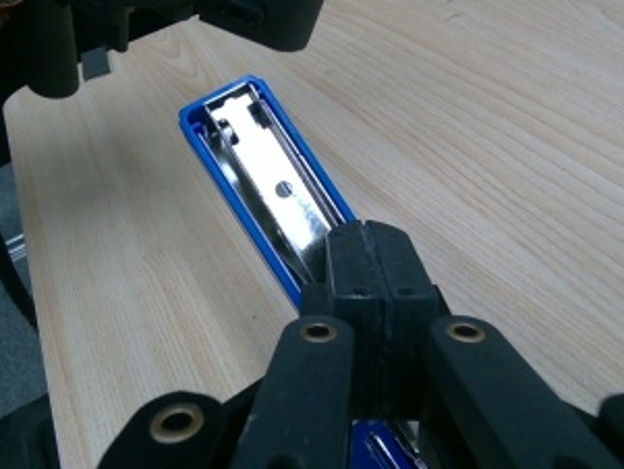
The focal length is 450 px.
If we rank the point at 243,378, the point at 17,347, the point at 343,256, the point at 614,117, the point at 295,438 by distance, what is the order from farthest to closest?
1. the point at 17,347
2. the point at 614,117
3. the point at 243,378
4. the point at 343,256
5. the point at 295,438

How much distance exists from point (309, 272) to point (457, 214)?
10.7cm

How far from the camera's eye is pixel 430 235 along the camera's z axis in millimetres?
188

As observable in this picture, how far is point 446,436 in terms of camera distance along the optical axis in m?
0.066

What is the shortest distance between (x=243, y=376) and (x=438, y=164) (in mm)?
130

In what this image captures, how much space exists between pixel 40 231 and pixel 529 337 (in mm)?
235

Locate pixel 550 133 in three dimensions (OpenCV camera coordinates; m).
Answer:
(0.116, -0.049, 0.214)

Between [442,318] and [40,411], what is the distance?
265 mm

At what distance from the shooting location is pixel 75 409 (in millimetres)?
167

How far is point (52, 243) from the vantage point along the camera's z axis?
9.02 inches

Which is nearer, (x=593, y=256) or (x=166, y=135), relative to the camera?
(x=593, y=256)

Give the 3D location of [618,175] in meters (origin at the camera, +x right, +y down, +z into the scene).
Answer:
(0.133, -0.026, 0.189)

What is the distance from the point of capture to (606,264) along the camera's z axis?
0.538 feet

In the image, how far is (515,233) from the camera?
0.180m

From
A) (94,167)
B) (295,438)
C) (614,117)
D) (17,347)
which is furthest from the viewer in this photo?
(17,347)

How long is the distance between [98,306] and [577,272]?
0.638 feet

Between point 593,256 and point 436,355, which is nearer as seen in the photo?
point 436,355

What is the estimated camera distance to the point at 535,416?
0.172ft

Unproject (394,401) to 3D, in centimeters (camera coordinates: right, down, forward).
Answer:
(1.5, 2.9, 7.9)

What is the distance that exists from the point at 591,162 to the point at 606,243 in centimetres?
4.6

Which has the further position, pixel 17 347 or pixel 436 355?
pixel 17 347

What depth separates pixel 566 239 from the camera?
17.4cm

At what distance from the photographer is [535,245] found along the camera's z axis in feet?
0.574
